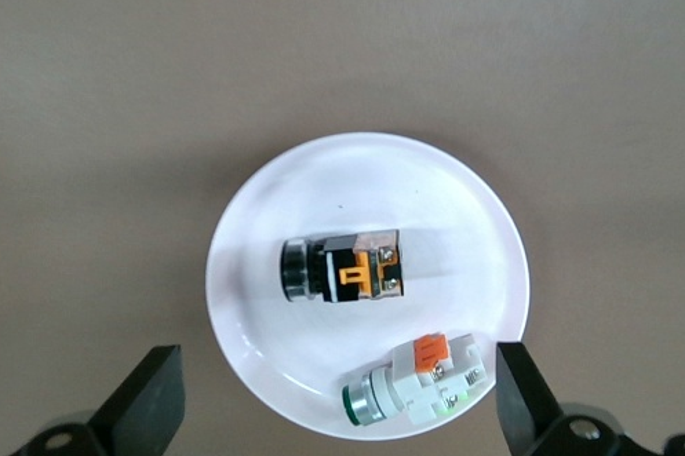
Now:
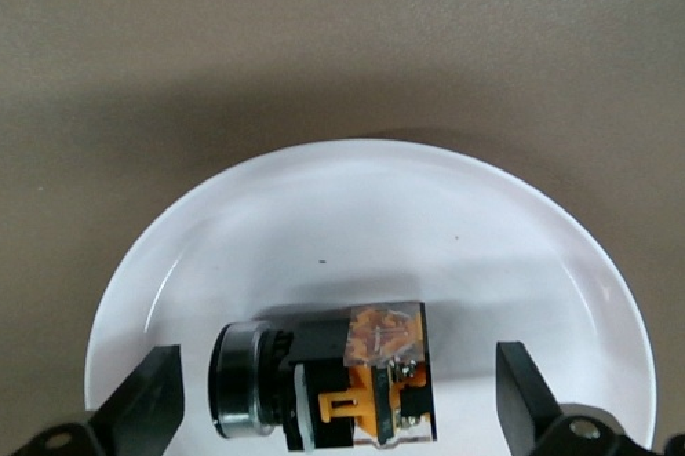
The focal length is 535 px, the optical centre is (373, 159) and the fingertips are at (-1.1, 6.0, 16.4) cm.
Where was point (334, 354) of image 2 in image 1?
[347, 247]
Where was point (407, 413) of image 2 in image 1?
[387, 279]
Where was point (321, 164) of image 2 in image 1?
[340, 149]
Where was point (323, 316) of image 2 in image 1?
[342, 235]
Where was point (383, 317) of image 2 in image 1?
[376, 236]
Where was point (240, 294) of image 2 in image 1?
[293, 225]
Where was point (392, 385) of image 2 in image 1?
[378, 264]
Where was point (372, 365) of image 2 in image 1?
[368, 251]
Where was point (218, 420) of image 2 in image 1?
[286, 289]
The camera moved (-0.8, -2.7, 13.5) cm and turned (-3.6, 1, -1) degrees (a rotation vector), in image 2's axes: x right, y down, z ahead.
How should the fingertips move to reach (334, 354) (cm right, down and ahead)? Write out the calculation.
In image 1: (347, 247)
Lens distortion: small
Corrected for the turn = (347, 247) rotated by (3.6, -1, 1) degrees = (337, 212)
Parallax in y = 212 - 354 = -142 px
Pixels from centre = 212 - 159 = 53 px
Depth = (focal length * move down - pixels from centre * move ahead) / parallax = (535 * (-2.7) - 53 * 13.5) / (-142) = (-1444.5 - 715.5) / (-142) = -2160 / (-142) = 15.2 cm
Right of the camera = (x - centre x) * depth / focal length = (334 - 373) * 15.2 / 535 = -1.1 cm
Down from the camera = (y - centre y) * depth / focal length = (354 - 159) * 15.2 / 535 = 5.5 cm
From the fingertips = (right, down, depth) - fingertips = (-1.1, 5.5, 15.2) - (-1.1, 6.0, 16.4) = (0.0, -0.5, -1.2) cm
Between the fingers? yes
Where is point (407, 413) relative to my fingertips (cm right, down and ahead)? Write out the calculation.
In image 1: (387, 279)
Lens distortion: small
Corrected for the turn = (387, 279) rotated by (3.6, -1, 1) degrees = (376, 244)
Parallax in y = 244 - 413 = -169 px
Pixels from centre = 244 - 159 = 85 px
Depth = (focal length * move down - pixels from centre * move ahead) / parallax = (535 * (-2.7) - 85 * 13.5) / (-169) = (-1444.5 - 1147.5) / (-169) = -2592 / (-169) = 15.3 cm
Right of the camera = (x - centre x) * depth / focal length = (407 - 373) * 15.3 / 535 = 1.0 cm
Down from the camera = (y - centre y) * depth / focal length = (413 - 159) * 15.3 / 535 = 7.3 cm
From the fingertips = (right, down, depth) - fingertips = (1.0, 7.3, 15.3) - (-1.1, 6.0, 16.4) = (2.1, 1.3, -1.1) cm
Between the fingers? maybe
